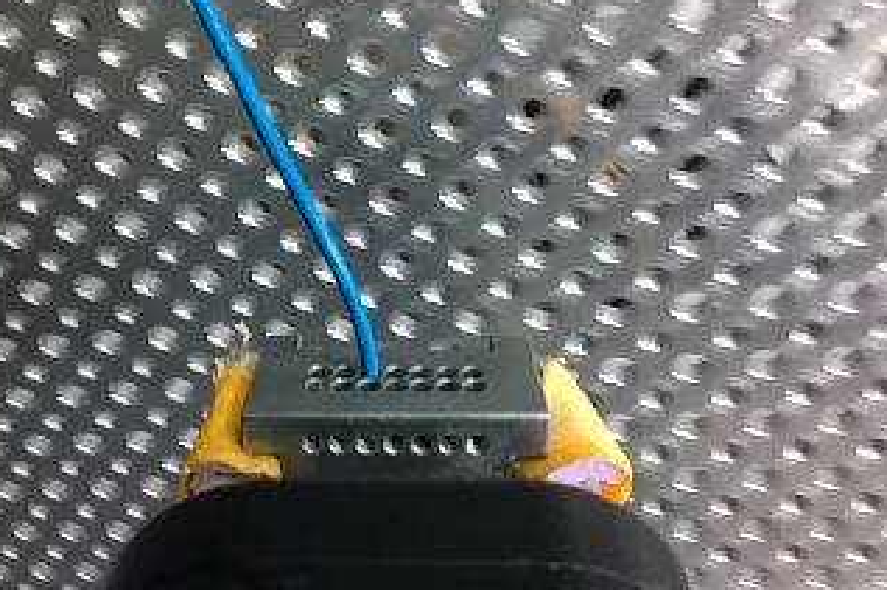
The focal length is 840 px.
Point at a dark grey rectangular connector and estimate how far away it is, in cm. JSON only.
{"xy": [440, 420], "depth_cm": 11.1}
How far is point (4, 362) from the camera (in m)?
0.29
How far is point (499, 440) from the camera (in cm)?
11.1
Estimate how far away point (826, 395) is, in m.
0.24
